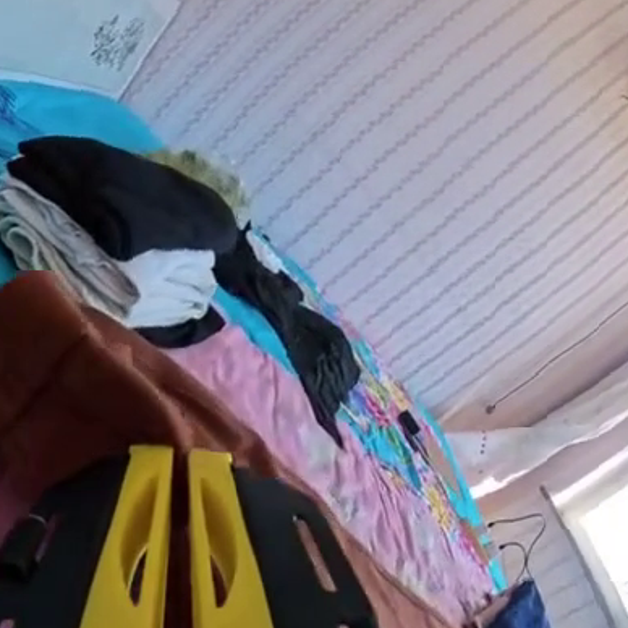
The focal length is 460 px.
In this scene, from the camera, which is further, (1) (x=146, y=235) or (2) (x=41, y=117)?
(2) (x=41, y=117)

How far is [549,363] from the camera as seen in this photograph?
2.565 m

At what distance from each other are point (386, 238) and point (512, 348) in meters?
0.965

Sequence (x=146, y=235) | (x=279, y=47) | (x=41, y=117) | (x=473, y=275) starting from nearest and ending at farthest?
1. (x=146, y=235)
2. (x=41, y=117)
3. (x=279, y=47)
4. (x=473, y=275)

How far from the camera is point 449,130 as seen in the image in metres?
2.034

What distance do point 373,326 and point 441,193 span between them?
0.733 m

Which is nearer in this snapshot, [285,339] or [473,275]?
[285,339]

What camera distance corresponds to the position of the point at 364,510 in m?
0.845

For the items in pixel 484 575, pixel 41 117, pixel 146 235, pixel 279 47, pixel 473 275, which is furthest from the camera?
pixel 473 275

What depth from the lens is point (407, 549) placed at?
2.946 feet

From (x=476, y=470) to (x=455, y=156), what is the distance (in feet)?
5.400

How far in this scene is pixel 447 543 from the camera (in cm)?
124.6

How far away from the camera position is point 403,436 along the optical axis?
159.3 cm

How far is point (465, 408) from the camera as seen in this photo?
8.589ft

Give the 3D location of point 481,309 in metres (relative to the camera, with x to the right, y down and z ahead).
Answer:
(0.880, -0.051, 2.403)

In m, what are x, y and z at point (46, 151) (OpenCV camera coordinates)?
(-0.329, -0.233, 0.523)

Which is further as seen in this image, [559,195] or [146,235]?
[559,195]

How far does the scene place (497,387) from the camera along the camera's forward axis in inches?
102.63

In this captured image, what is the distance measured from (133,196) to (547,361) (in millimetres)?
2589

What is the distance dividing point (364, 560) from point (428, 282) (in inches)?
69.47

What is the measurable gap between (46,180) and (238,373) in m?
0.432

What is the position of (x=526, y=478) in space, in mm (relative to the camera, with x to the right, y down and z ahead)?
(1327, 889, 2544)

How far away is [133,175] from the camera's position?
0.605 metres
